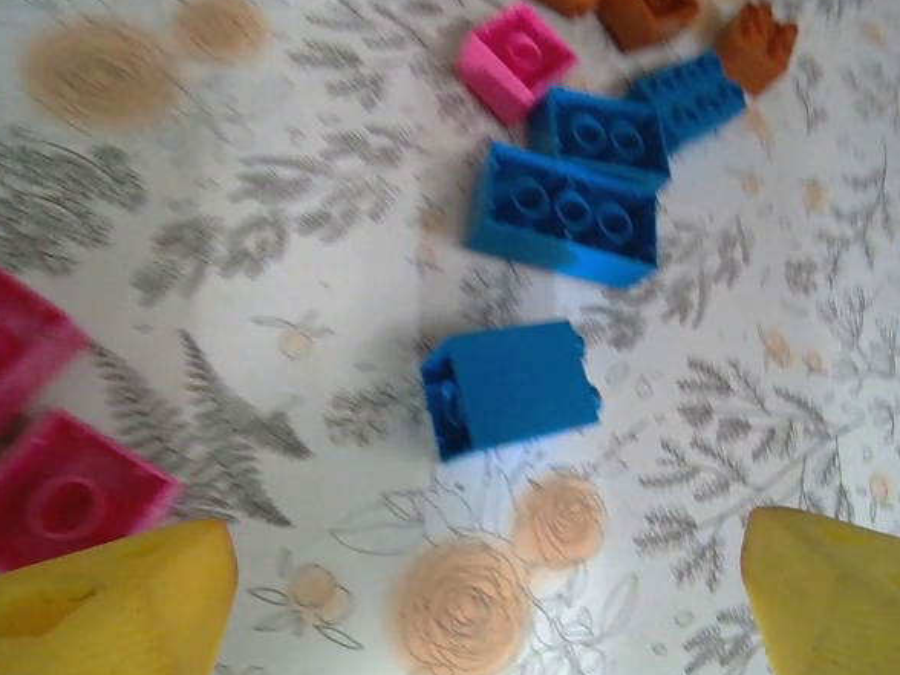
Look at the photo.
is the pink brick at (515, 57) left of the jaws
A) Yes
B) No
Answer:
B
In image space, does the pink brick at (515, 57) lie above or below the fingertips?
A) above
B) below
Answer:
A
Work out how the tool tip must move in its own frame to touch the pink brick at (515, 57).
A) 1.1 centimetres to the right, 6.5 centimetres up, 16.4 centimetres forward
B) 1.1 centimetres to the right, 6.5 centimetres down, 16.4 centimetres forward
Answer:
A
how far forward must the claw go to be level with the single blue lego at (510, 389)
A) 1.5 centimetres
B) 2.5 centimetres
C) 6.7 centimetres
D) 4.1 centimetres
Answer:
C
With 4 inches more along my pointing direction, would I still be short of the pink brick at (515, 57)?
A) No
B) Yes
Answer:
B
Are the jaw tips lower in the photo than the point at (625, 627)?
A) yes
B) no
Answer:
B
